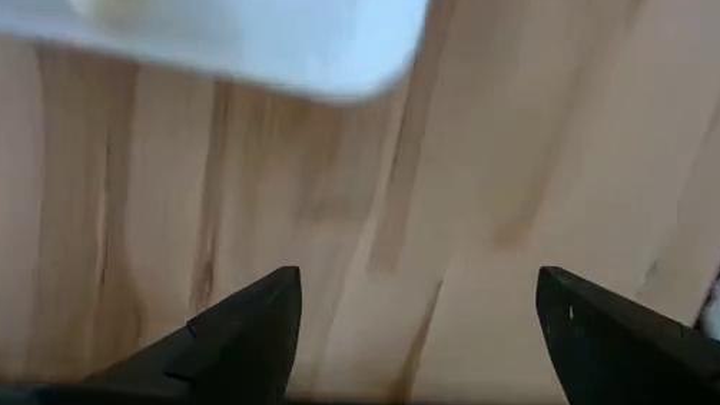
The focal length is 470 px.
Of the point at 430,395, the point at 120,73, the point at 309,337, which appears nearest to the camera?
the point at 120,73

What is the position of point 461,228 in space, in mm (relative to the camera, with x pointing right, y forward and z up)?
(55, 248, -14)

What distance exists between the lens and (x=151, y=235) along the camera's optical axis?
22.4cm

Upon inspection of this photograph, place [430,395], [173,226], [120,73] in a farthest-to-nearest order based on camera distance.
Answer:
[430,395]
[173,226]
[120,73]

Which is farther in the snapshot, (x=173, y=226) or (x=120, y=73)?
(x=173, y=226)

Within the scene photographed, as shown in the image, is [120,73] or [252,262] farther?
[252,262]

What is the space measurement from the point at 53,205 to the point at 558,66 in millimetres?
248

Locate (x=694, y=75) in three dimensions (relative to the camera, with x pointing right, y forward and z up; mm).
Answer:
(182, 243, 69)

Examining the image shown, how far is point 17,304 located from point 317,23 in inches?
7.52

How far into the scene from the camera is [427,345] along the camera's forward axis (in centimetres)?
26.7

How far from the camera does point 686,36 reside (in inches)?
9.26

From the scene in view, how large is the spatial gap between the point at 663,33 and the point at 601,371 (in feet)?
0.74

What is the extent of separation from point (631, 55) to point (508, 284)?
139mm

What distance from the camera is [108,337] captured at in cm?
23.5

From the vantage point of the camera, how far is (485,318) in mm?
268

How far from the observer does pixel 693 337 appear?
68 millimetres

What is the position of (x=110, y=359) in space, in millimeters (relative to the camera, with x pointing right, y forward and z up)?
(-126, 239, -80)

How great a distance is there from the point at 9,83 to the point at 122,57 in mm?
46

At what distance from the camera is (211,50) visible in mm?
193

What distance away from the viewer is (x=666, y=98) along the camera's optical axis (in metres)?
0.24

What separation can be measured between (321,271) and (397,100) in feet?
0.31

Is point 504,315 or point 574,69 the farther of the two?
point 504,315

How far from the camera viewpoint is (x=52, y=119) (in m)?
0.20
